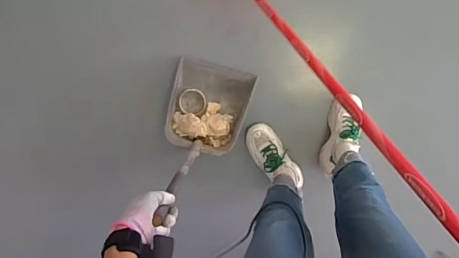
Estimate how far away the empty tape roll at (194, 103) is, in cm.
120.5
